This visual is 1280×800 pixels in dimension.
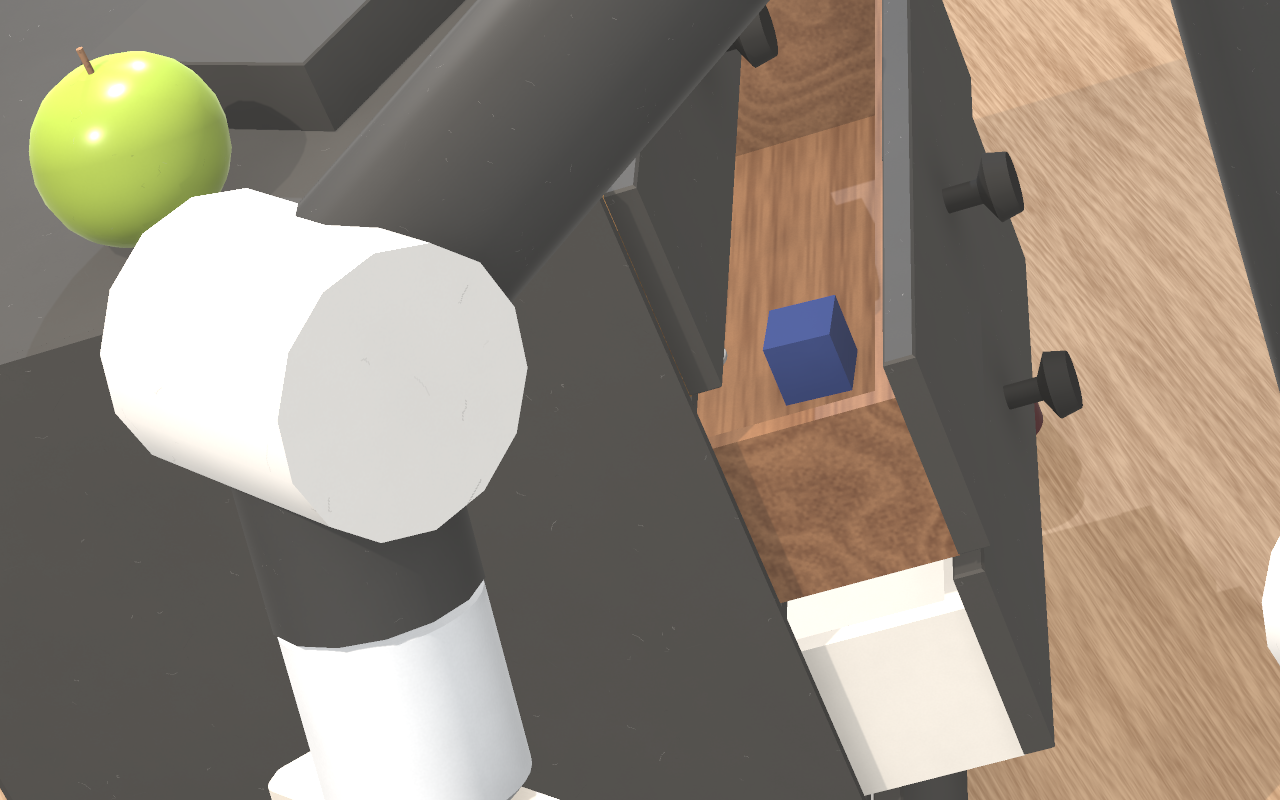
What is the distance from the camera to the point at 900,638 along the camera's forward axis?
4.654ft

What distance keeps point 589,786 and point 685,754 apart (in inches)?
1.56

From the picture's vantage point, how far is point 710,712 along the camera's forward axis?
1.430m

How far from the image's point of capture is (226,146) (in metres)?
1.378

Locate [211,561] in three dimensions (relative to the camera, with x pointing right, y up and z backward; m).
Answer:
(-0.155, -0.058, -1.402)

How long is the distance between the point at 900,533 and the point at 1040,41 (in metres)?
0.754

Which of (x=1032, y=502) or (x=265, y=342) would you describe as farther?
(x=1032, y=502)

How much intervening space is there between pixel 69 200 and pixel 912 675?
352 millimetres

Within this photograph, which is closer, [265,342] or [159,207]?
[265,342]

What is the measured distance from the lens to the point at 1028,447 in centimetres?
158.0

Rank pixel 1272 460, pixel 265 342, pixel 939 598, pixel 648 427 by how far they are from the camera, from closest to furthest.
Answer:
pixel 265 342, pixel 648 427, pixel 939 598, pixel 1272 460

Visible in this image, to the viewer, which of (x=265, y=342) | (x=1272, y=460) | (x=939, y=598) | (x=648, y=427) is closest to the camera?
(x=265, y=342)

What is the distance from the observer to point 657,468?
136.9 centimetres

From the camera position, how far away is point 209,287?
3.298 feet

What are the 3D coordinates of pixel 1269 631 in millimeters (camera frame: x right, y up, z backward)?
(217, -80, -1339)

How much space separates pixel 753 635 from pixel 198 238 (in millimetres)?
436

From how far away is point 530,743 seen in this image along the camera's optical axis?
1.442 m

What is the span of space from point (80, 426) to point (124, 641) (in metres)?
0.096

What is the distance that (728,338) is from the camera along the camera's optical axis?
5.148ft

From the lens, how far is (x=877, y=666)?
4.679 feet

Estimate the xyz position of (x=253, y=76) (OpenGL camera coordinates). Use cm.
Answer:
(-14.1, 11.8, -141.8)

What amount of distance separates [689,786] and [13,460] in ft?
0.916

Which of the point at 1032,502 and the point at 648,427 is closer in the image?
the point at 648,427
